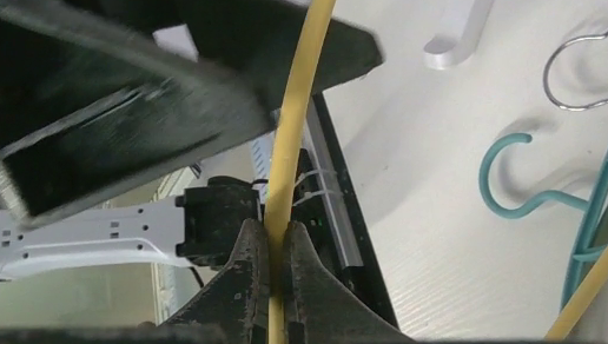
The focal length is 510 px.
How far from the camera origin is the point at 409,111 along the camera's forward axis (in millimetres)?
466

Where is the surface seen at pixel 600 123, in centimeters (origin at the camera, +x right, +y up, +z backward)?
(18.5, 3.1, -32.4)

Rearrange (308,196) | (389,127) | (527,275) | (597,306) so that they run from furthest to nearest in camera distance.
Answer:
(308,196) > (389,127) > (527,275) > (597,306)

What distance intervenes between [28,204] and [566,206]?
1.041 feet

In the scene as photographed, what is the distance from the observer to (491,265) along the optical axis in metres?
0.377

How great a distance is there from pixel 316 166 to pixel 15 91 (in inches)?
17.27

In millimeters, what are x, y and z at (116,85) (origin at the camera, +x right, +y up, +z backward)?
(-50, 23, -132)

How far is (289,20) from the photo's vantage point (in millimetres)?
201

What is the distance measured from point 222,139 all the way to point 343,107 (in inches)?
17.12

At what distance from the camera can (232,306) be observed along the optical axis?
0.084m

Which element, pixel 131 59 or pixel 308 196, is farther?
pixel 308 196

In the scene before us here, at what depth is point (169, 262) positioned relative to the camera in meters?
0.477

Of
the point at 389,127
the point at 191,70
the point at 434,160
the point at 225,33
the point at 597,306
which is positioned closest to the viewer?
the point at 191,70

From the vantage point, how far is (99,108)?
13.7 centimetres

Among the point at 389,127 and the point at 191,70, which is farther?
the point at 389,127

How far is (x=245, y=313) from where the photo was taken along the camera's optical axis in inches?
3.18

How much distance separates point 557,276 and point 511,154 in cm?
9.0

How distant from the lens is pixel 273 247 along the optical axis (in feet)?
0.390

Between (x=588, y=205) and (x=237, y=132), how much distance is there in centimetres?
26.1

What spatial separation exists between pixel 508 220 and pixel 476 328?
0.276 feet

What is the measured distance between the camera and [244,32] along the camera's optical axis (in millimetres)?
210

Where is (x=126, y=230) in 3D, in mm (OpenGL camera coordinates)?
(-165, -54, -464)

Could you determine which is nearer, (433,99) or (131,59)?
(131,59)
